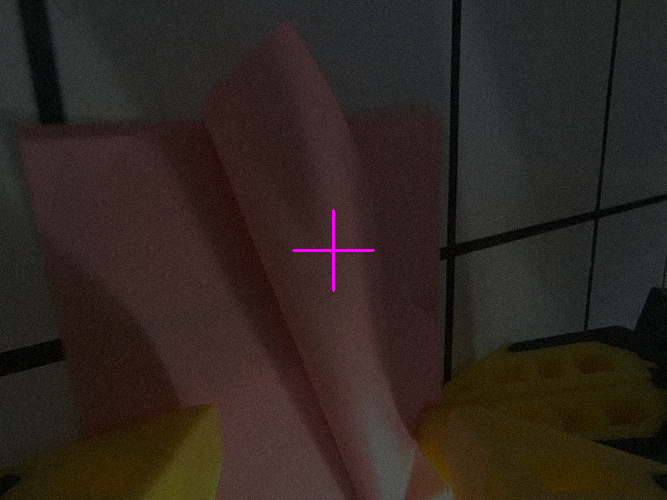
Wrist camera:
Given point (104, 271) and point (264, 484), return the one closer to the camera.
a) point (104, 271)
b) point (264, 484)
a)
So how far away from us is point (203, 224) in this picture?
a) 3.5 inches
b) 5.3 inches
a)
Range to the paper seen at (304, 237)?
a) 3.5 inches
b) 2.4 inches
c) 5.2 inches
a)
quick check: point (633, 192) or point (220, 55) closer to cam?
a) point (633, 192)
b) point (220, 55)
b)
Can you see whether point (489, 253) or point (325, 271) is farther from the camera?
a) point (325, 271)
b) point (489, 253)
b)
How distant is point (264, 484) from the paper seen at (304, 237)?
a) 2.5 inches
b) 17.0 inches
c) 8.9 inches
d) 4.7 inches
a)
